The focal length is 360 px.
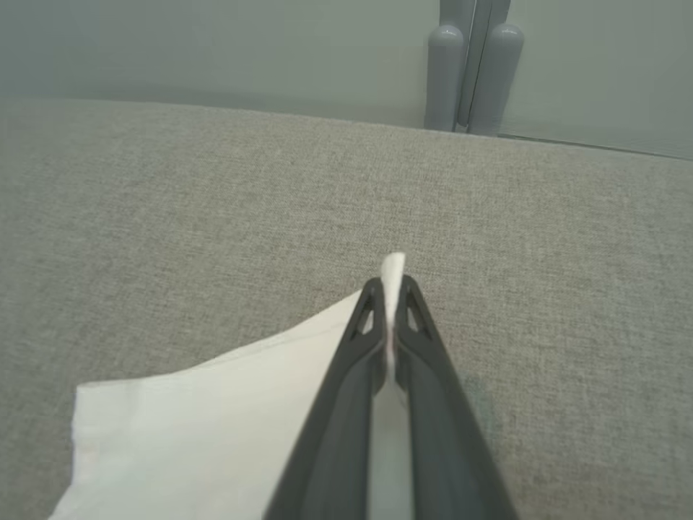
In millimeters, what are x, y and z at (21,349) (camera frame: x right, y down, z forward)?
(-113, 31, 128)

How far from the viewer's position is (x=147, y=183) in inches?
6.64

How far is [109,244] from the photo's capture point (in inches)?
5.98

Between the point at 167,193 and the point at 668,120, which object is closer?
the point at 167,193

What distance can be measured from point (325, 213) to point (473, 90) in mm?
360

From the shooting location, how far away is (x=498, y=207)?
141 mm

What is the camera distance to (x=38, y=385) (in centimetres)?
12.3

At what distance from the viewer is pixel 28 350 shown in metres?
0.13

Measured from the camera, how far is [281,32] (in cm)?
39.5

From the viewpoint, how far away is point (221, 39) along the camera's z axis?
42.0 cm

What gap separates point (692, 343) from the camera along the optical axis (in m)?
0.11

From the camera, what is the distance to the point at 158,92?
1.701ft

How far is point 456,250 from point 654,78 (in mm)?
385

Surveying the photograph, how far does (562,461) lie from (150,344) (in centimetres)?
13.5

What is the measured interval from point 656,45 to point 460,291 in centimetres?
37.6

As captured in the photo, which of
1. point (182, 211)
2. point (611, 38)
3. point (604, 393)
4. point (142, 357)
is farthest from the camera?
point (611, 38)

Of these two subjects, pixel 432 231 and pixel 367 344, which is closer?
pixel 367 344

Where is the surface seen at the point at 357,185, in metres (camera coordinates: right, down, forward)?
(0.005, -0.032, 0.154)

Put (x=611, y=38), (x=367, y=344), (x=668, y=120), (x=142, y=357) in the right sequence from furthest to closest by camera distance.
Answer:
(x=668, y=120) → (x=611, y=38) → (x=142, y=357) → (x=367, y=344)

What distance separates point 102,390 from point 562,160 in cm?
20.4

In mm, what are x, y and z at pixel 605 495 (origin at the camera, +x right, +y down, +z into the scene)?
(73, 67, 92)

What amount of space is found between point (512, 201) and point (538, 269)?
34 mm

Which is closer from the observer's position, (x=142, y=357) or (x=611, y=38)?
(x=142, y=357)
